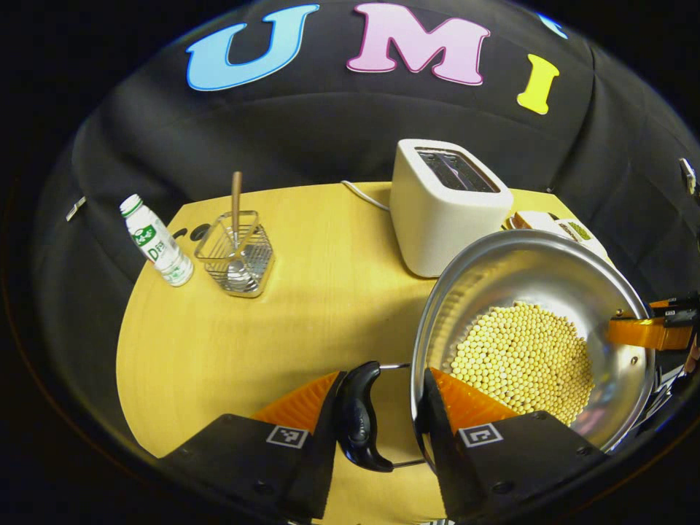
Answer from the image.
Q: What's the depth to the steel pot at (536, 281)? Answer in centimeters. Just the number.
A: 19.4
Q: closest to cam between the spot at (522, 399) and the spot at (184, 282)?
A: spot at (522, 399)
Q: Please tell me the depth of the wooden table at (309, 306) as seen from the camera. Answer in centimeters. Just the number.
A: 32.6
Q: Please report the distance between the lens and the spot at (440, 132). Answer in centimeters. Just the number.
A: 51.4
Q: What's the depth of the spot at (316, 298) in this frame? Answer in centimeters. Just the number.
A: 33.5
